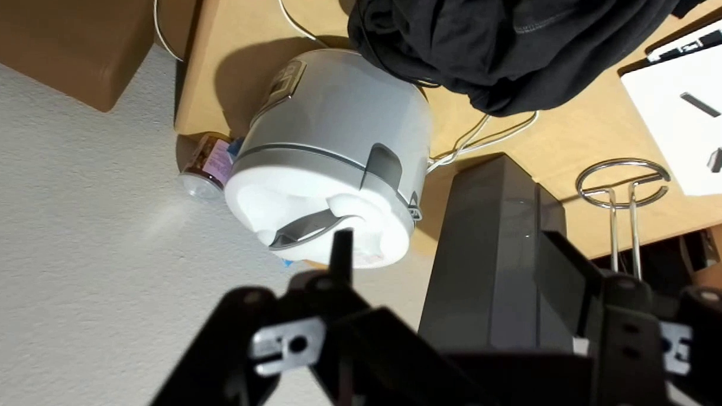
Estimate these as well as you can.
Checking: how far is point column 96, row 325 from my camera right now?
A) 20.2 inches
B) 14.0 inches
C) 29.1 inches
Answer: C) 29.1 inches
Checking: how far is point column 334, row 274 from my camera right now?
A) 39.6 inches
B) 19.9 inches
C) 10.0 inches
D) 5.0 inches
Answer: D) 5.0 inches
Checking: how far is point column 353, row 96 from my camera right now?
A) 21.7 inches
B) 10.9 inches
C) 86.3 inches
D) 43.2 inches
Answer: A) 21.7 inches
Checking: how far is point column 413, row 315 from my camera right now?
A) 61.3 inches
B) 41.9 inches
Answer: B) 41.9 inches
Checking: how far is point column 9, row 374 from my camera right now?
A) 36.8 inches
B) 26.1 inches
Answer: B) 26.1 inches
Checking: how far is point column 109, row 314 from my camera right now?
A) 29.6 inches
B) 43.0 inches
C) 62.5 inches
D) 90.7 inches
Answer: A) 29.6 inches
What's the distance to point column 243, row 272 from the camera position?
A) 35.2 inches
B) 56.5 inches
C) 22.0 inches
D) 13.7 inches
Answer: A) 35.2 inches
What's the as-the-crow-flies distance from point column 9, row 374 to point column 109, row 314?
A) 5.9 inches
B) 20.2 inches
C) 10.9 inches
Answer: A) 5.9 inches
